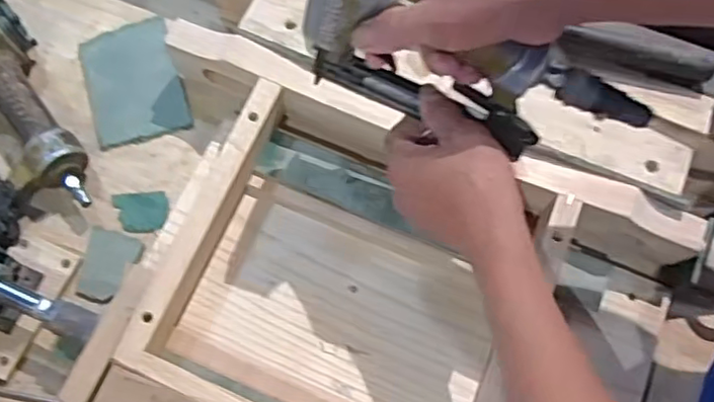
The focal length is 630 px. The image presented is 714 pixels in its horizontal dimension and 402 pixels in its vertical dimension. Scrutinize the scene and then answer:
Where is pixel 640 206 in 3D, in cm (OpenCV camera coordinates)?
(22.6, 0.6, 53.1)

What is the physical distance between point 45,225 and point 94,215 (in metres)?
0.046

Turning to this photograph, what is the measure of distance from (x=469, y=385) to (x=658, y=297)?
0.185 m

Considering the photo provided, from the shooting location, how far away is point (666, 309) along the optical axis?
1.832 feet

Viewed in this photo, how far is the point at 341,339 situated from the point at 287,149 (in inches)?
7.09

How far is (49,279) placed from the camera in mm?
523

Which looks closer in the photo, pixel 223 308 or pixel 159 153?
pixel 223 308

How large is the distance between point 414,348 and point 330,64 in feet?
0.790

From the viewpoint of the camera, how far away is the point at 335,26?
458mm

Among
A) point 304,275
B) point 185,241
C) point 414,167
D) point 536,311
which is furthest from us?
point 304,275

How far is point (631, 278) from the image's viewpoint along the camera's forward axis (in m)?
0.562

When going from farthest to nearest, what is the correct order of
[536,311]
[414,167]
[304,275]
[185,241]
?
1. [304,275]
2. [185,241]
3. [414,167]
4. [536,311]

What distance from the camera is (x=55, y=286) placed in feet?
1.711

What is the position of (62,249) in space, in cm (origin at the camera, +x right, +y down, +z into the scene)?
(-26.7, 4.4, 54.2)

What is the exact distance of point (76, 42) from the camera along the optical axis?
63.7 cm

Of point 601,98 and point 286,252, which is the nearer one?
point 601,98

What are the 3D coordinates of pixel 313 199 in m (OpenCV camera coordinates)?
(-0.040, 0.000, 0.562)

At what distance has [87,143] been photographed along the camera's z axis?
59.3 cm

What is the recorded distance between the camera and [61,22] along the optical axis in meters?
0.648

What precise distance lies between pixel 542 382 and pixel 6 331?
0.429m

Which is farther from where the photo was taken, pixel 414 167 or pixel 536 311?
pixel 414 167

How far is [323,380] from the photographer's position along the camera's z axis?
505mm

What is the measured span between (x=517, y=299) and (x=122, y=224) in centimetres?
35.8
